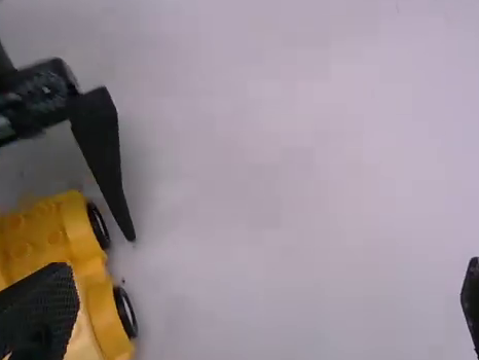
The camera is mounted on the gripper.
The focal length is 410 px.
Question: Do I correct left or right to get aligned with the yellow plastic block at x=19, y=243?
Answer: left

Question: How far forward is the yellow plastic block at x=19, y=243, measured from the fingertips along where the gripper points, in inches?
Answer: approx. 3.4 inches

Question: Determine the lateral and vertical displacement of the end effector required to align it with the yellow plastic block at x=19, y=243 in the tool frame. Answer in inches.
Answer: left 4.9 inches and down 2.5 inches

